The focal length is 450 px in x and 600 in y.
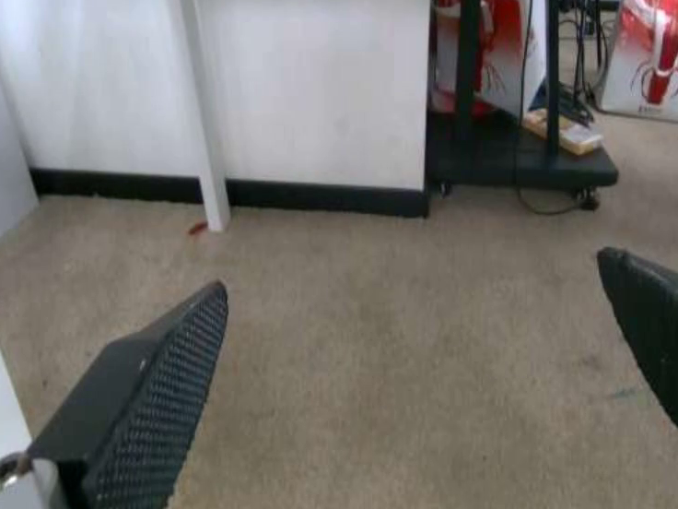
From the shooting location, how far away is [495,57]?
1002 mm

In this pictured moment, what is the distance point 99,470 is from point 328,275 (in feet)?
2.484

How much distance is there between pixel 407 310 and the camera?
0.751 m

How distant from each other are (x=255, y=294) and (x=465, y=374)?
14.75 inches

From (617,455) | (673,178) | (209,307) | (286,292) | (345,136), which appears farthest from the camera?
(673,178)

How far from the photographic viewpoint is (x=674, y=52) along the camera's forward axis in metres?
1.201

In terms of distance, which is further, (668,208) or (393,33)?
(668,208)

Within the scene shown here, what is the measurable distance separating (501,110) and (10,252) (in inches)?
43.63

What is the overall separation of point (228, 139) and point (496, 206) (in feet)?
1.936

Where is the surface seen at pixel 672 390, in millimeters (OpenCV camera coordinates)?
(71, 22, 90)

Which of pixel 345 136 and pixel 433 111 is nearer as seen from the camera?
pixel 345 136

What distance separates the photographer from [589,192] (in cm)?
95.8

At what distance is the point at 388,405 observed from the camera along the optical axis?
61.8 cm

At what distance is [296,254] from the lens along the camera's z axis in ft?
2.895

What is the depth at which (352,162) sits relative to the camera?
3.075 feet

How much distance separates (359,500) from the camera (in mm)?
523

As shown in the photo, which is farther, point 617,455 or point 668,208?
point 668,208

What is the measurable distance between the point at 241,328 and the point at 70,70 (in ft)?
1.916

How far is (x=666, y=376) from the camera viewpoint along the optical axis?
92 mm

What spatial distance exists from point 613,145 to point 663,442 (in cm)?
84.0

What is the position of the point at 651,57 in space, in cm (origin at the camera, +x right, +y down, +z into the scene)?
(92.4, -43.6, 123.3)

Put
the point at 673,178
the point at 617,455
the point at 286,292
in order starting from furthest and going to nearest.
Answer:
the point at 673,178, the point at 286,292, the point at 617,455

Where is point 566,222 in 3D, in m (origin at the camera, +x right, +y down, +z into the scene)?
(0.490, -0.050, 0.923)
